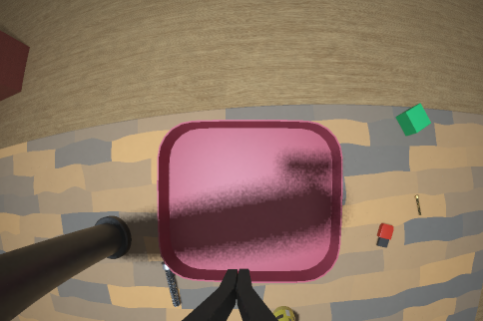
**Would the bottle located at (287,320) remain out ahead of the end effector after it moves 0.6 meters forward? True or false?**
false

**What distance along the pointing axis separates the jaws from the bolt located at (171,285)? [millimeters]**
approx. 322 millimeters

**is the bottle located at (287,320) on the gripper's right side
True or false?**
true

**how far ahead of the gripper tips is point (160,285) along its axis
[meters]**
approx. 0.343 meters

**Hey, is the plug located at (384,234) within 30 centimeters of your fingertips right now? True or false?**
false

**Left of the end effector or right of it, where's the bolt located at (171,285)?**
left

